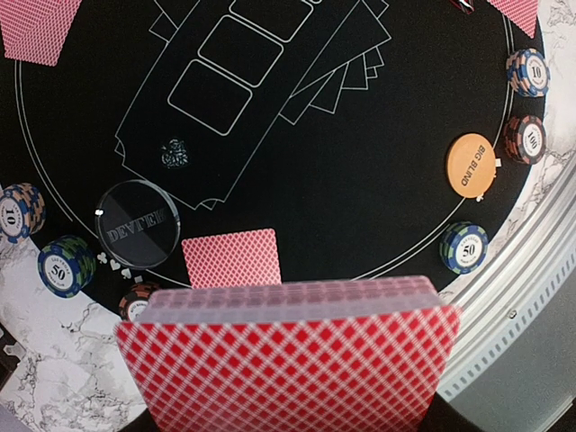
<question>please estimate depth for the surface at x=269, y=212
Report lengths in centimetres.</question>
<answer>The depth is 19.5 centimetres.</answer>
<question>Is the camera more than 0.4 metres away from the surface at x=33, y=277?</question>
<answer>no</answer>
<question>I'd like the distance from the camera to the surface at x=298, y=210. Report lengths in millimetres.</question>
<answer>Roughly 197 millimetres from the viewpoint.</answer>
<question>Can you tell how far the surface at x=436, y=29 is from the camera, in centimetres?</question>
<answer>That's 17.2 centimetres.</answer>
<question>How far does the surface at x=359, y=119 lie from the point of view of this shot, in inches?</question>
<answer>Around 7.3 inches.</answer>
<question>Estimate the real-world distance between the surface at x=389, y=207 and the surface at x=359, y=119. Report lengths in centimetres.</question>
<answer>6.3 centimetres or so.</answer>
